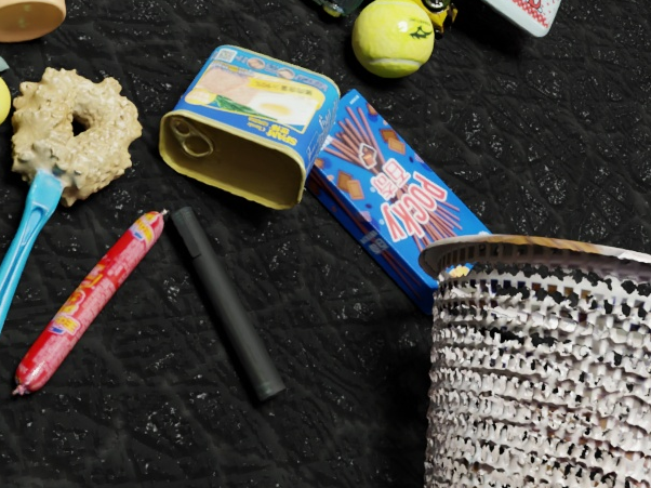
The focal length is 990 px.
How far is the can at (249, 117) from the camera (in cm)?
67.0
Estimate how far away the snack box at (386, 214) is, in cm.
73.0
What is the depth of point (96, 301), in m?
0.58
